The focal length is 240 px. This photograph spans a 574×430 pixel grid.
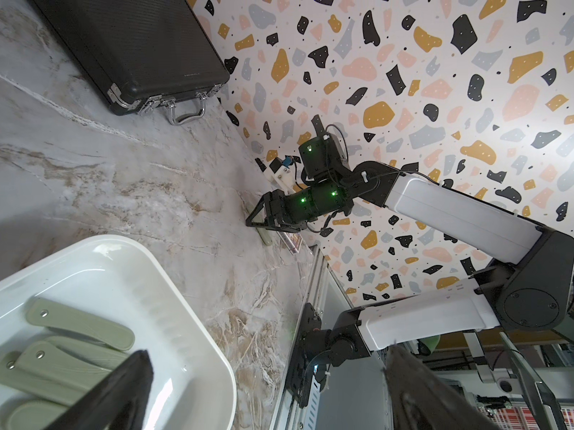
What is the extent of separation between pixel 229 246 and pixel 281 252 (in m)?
0.17

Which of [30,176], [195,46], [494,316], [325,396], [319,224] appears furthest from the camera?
[319,224]

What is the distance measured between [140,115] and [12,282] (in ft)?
0.98

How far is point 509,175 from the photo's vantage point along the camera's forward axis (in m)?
0.58

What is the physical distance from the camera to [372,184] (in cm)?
38.4

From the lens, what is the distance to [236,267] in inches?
17.51

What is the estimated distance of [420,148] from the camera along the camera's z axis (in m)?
0.59

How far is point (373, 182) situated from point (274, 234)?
0.28 metres

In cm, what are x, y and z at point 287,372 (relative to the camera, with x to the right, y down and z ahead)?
(-0.1, 28.8, 46.3)

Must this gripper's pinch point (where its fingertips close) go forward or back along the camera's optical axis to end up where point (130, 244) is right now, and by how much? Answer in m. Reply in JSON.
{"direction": "forward", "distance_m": 0.142}

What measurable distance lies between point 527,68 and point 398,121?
21.6cm

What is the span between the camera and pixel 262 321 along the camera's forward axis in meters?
0.45

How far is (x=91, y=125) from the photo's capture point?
1.012 feet

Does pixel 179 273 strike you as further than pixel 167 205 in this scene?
No

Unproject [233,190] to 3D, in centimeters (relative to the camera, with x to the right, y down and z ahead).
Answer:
(-11.7, -4.9, 51.9)

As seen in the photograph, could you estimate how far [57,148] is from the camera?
267mm

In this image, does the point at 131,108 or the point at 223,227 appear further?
the point at 223,227

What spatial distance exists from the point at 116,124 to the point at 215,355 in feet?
1.08

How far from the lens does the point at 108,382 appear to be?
0.229ft

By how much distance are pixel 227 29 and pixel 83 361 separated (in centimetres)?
64.4

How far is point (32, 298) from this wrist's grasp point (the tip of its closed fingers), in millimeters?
256

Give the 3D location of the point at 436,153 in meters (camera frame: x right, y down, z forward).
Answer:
(0.342, -0.133, 0.592)

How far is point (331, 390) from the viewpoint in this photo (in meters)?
0.57

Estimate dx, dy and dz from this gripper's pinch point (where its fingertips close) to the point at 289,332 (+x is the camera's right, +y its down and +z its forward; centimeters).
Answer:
(1.0, 18.2, 41.7)

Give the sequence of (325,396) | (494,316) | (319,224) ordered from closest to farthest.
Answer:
(494,316)
(325,396)
(319,224)

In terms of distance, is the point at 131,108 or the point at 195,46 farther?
the point at 195,46

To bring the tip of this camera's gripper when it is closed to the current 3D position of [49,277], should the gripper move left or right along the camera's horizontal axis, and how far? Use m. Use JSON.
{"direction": "left", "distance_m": 0.215}
